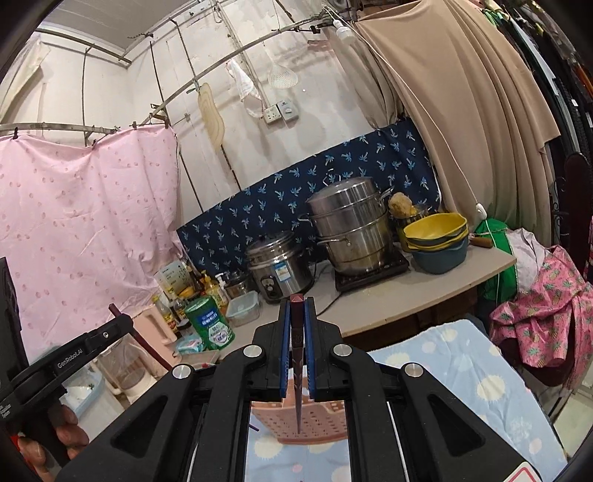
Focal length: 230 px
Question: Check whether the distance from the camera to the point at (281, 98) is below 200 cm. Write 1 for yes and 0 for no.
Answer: 1

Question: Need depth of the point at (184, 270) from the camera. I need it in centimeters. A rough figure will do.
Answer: 125 cm

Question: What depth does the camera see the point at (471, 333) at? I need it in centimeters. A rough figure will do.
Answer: 40 cm

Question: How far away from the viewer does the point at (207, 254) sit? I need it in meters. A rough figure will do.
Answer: 1.30 m

